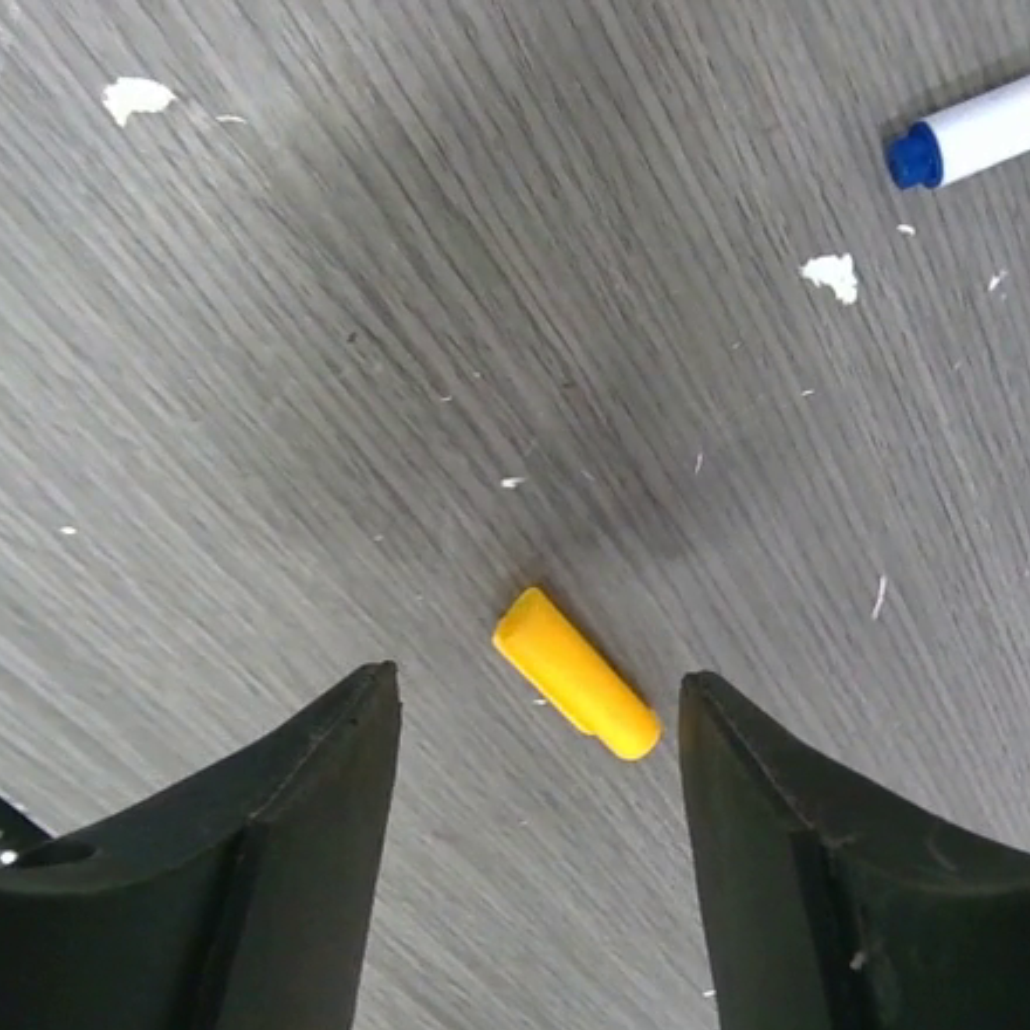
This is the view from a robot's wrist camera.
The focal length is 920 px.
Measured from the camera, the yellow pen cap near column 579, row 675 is 18 centimeters away.
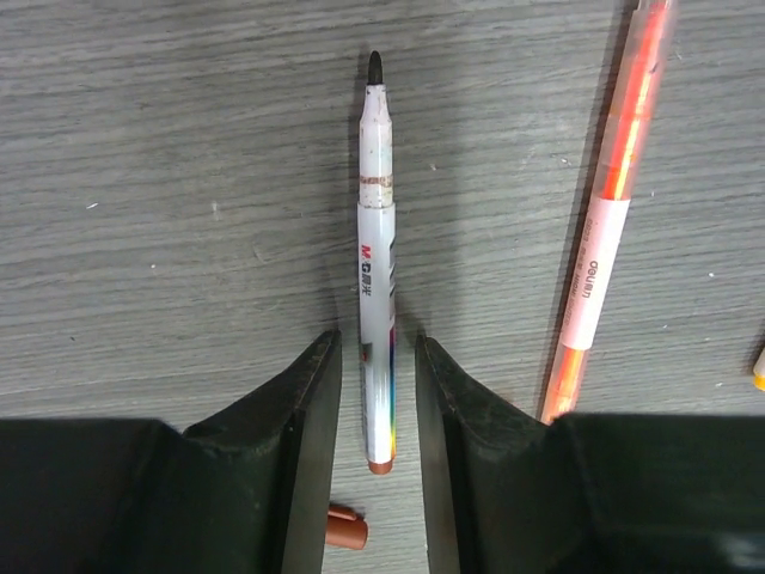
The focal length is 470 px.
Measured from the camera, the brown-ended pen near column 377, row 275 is 13 centimeters away.
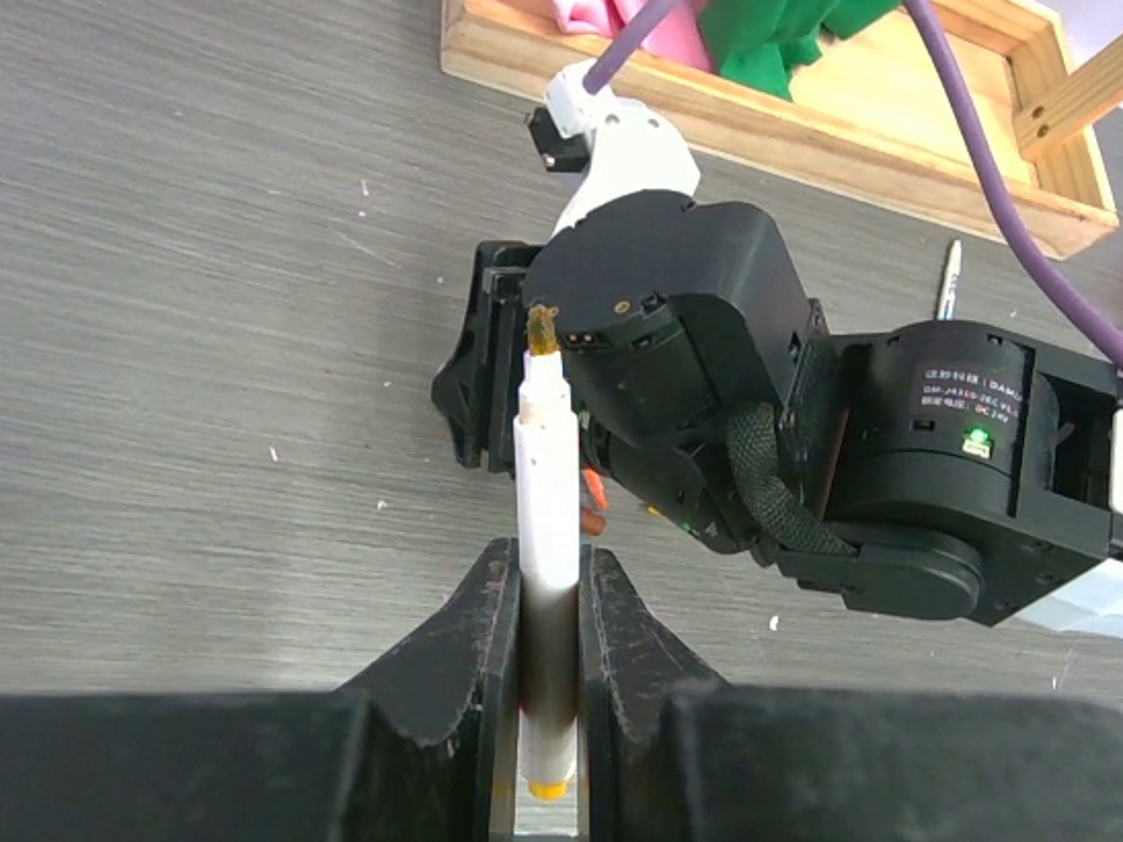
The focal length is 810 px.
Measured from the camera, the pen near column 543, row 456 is 11 centimeters away.
